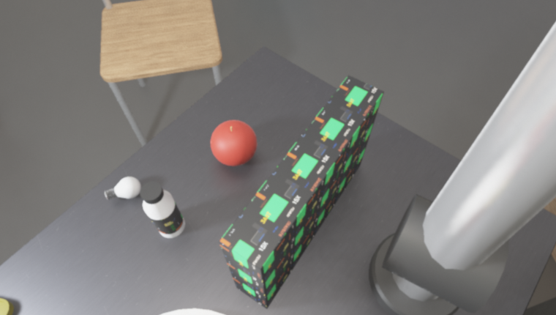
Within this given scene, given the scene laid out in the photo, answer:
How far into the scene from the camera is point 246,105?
0.80 m

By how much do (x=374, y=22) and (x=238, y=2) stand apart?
80.9 cm

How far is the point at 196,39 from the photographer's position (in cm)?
151.4

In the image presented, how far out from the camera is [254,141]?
0.69 metres

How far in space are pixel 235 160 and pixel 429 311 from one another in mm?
375

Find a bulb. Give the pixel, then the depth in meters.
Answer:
[124, 189], 0.662 meters

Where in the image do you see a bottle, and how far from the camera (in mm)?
(162, 209), 574 mm

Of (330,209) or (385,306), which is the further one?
(330,209)

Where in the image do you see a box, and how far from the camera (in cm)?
(301, 193), 46.6 cm

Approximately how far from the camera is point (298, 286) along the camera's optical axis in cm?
60.7

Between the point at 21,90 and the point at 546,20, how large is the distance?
286.4 centimetres

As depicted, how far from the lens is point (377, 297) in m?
0.58

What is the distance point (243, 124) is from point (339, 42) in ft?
5.36

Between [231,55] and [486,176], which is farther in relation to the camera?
[231,55]

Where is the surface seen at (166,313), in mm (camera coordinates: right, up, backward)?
(-159, -223, -569)

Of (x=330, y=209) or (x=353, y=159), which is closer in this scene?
(x=353, y=159)

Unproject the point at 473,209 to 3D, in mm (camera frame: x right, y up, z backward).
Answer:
(183, -48, -368)

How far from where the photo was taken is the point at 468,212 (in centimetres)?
37.5

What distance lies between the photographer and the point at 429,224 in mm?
447

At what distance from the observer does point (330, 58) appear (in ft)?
6.88
